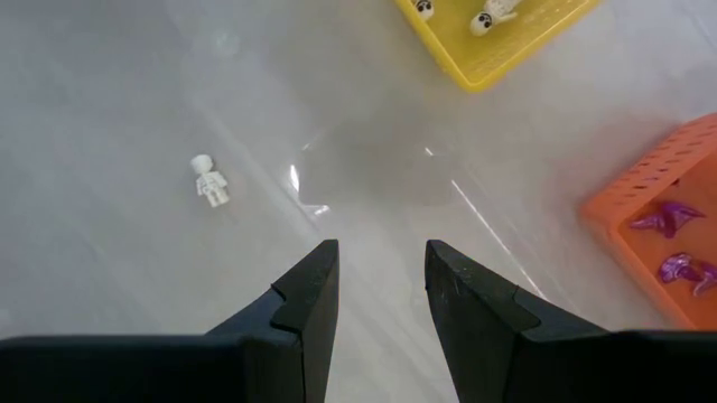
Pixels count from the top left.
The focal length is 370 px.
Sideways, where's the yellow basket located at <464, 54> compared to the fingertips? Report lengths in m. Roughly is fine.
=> right: 0.05
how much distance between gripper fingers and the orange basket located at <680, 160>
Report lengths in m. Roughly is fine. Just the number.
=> 0.18
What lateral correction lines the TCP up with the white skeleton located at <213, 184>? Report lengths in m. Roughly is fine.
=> left: 0.10
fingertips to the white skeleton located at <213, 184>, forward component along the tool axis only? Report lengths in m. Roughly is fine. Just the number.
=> 0.13
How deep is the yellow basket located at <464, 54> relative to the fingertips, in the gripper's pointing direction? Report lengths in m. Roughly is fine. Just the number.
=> 0.14
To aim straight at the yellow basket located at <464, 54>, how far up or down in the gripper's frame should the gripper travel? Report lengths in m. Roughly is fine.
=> up: 0.06
